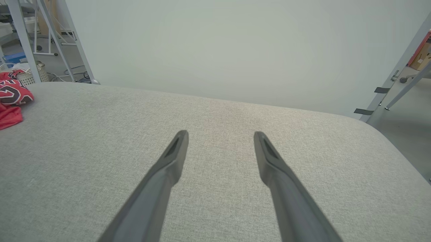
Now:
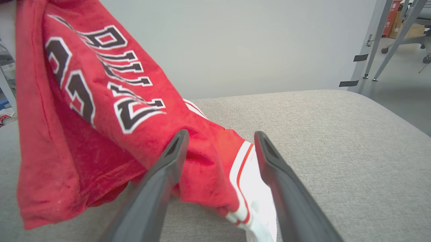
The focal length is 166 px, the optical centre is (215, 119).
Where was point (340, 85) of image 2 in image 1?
[355, 111]
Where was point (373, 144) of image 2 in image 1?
[379, 183]
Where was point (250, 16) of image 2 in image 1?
[285, 28]
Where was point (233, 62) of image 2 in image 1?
[257, 67]
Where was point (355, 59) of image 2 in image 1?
[375, 91]
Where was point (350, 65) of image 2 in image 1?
[369, 94]
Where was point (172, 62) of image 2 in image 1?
[197, 55]
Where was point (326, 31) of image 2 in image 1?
[356, 57]
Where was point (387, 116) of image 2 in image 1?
[396, 157]
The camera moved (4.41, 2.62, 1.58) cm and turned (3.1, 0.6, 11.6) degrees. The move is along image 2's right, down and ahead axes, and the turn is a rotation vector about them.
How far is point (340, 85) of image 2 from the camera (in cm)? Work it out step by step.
Match in image 1: (355, 111)
Lens distortion: small
Corrected for the turn = (355, 111) rotated by (-3.1, -0.6, -11.6) degrees = (348, 93)
Shift in x = 348 - 340 = 8 px, too small to triangulate
Depth by eye ~ 61.0 cm
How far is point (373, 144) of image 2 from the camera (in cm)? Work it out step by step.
Match in image 1: (379, 183)
Lens distortion: too large to triangulate
Depth by eye ~ 24.7 cm
